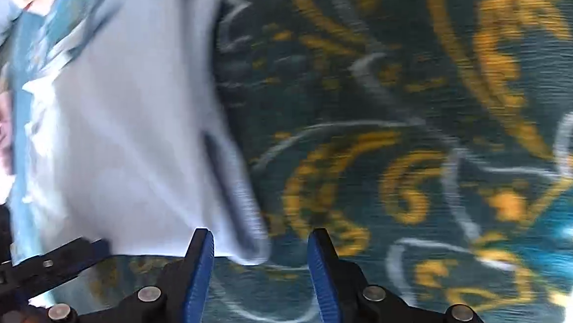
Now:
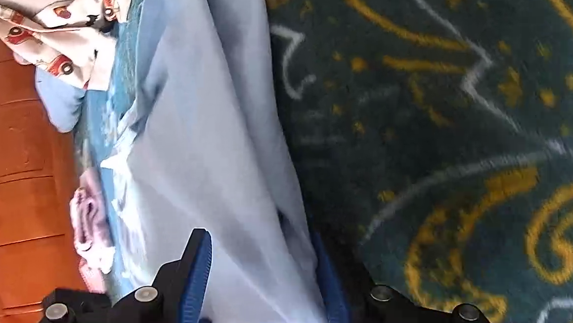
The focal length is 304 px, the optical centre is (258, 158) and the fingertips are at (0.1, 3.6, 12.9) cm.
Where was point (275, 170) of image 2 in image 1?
[206, 106]
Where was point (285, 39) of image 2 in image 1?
[231, 4]
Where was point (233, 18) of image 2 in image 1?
out of view
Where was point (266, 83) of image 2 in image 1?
[207, 34]
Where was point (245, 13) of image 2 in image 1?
out of view
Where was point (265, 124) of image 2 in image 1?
[202, 66]
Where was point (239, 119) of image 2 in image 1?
[182, 58]
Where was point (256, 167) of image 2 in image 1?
[191, 101]
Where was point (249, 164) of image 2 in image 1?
[186, 97]
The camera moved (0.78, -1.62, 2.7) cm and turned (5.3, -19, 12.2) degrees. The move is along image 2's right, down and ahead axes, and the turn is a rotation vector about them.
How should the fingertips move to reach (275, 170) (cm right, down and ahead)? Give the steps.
Match in image 1: (206, 106)
Lens distortion: small
With the camera's turn undone = (206, 106) rotated by (-5.3, 19, -12.2) degrees = (300, 136)
Parallax in y = 136 − 170 = -34 px
Pixels from centre = 136 − 158 = -22 px
Depth = (focal length × move down − pixels from centre × move ahead) ÷ parallax = (304 × (-1.62) − (-22) × 2.7) ÷ (-34) = (-492.48 − (-59.4)) ÷ (-34) = -433.08 ÷ (-34) = 12.7 cm
Right of the camera = (x − centre x) × depth ÷ focal length = (275 − 258) × 12.7 ÷ 304 = 0.7 cm
Down from the camera = (y − centre y) × depth ÷ focal length = (170 − 158) × 12.7 ÷ 304 = 0.5 cm
Offset = (right, down, depth) − fingertips = (0.7, 0.5, 12.7) − (0.1, 3.6, 12.9) = (0.6, -3.1, -0.2) cm
Between the fingers? no
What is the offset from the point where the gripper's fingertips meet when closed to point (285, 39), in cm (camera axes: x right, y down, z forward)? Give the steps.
Match in image 1: (231, 4)
Lens distortion: too large to triangulate
Depth ≈ 11.9 cm
Right of the camera ≈ 1.1 cm
Down from the camera ≈ -4.9 cm
Offset = (right, down, depth) − fingertips = (1.1, -4.9, 11.9) − (0.1, 3.6, 12.9) = (1.0, -8.5, -1.0) cm
Between the fingers? no
